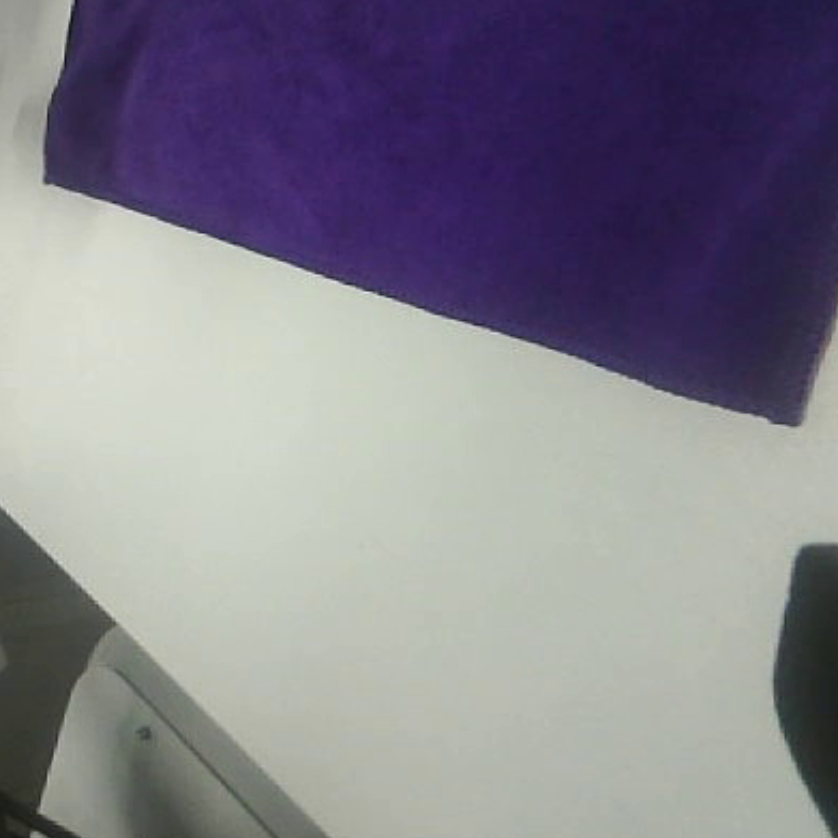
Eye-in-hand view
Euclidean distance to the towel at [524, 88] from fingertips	0.181 meters
